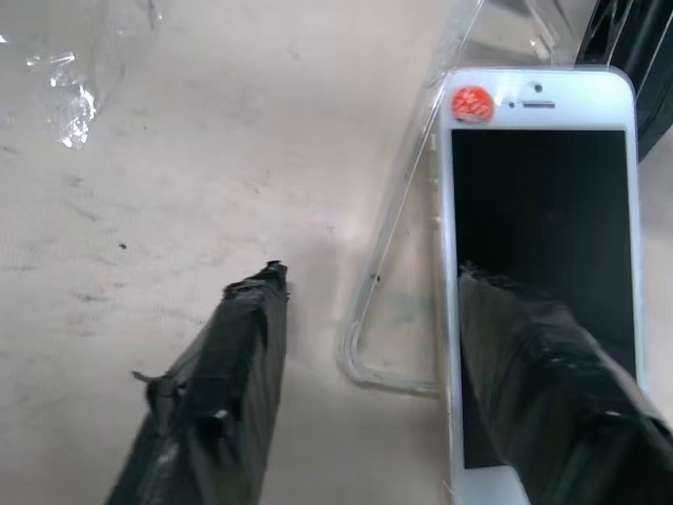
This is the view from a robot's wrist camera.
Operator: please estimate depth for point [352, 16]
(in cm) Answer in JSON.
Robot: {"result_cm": 12.0}
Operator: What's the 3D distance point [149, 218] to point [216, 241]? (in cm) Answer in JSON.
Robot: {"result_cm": 1.7}
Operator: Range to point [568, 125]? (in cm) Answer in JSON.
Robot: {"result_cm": 11.4}
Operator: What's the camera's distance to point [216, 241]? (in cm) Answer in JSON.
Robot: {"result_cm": 10.4}
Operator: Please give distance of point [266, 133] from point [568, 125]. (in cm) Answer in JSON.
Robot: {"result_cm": 8.3}
